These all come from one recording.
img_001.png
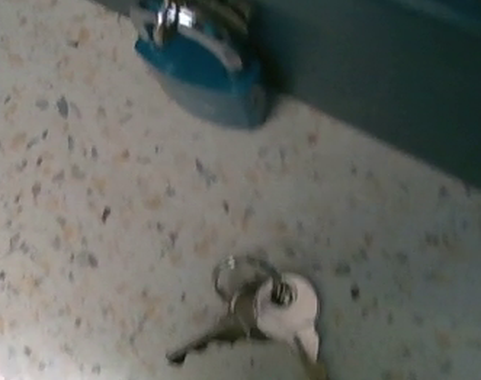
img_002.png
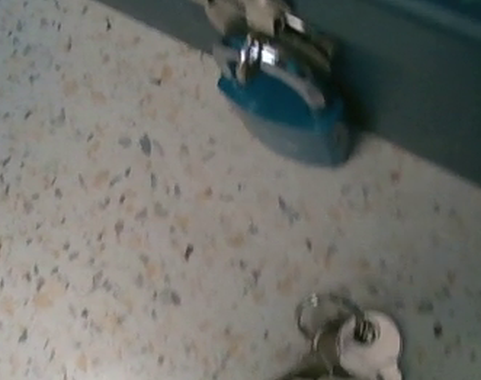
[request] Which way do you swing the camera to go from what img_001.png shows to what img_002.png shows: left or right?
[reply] Left.
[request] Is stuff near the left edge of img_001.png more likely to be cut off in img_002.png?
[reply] No.
